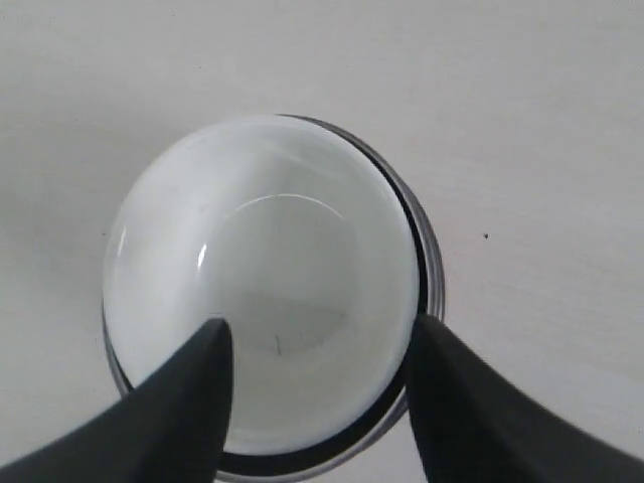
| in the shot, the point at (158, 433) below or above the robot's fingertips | below |
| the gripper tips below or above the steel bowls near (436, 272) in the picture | below |
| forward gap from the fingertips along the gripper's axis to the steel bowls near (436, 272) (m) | 0.12 |
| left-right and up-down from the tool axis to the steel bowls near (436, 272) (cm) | right 6; down 4 |
